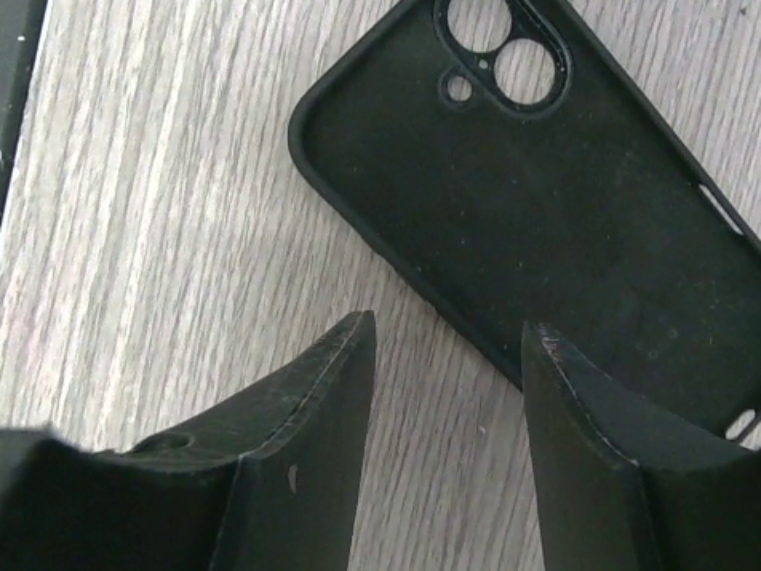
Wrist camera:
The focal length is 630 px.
Measured across, the black phone case comes to 79 mm.
Tip to tip, the black phone case measures about 151 mm.
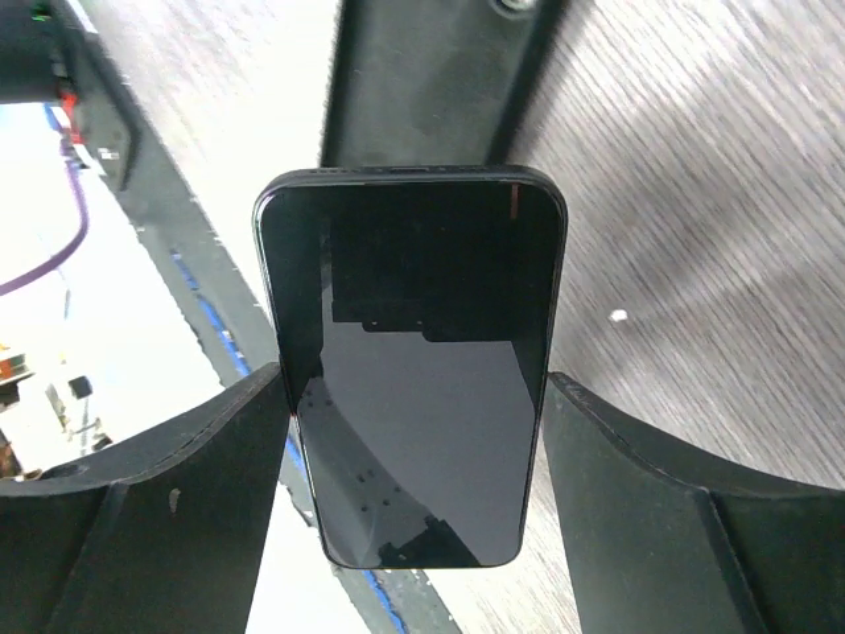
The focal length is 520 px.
Measured across, the phone at (x=412, y=280) comes to 68 mm.
